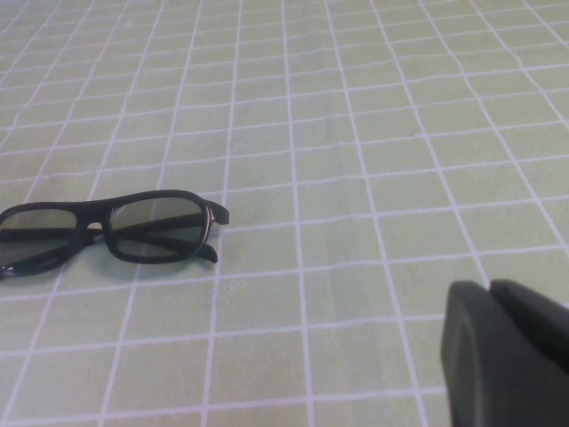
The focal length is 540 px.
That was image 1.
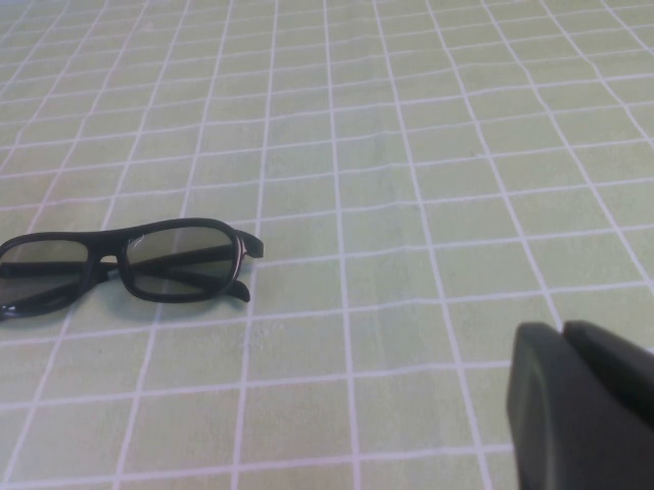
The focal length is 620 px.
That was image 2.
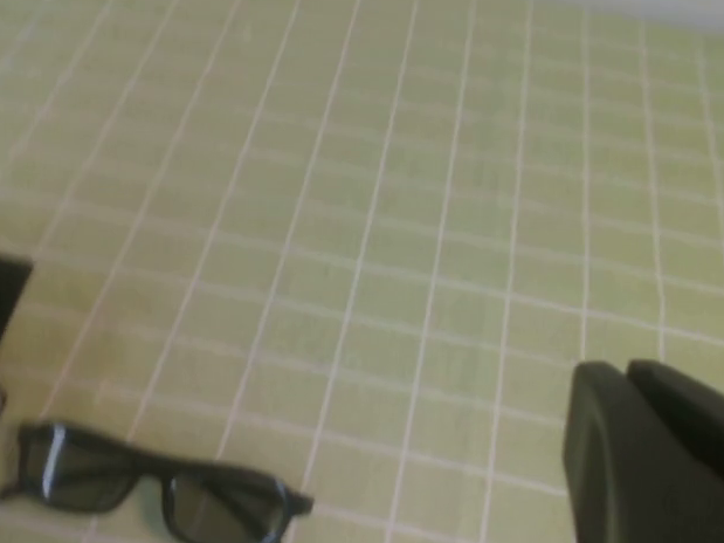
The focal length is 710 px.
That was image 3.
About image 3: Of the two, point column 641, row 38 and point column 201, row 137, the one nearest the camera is point column 201, row 137.
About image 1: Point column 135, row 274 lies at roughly 0.326 meters from the camera.
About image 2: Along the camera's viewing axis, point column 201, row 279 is 0.332 meters out.
